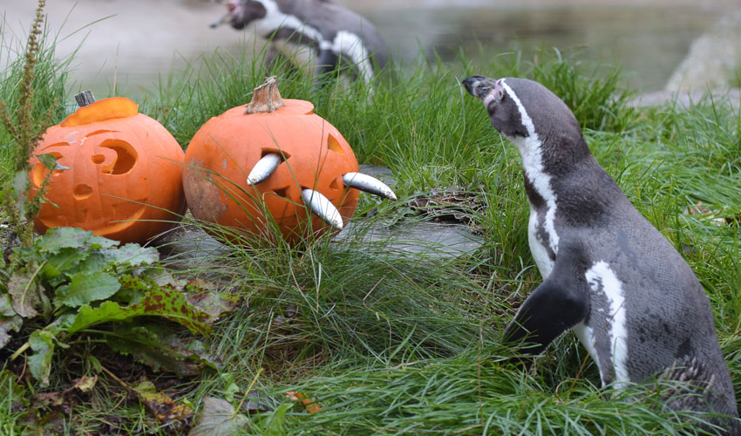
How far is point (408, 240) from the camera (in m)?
3.938
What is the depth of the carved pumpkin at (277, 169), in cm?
383.9
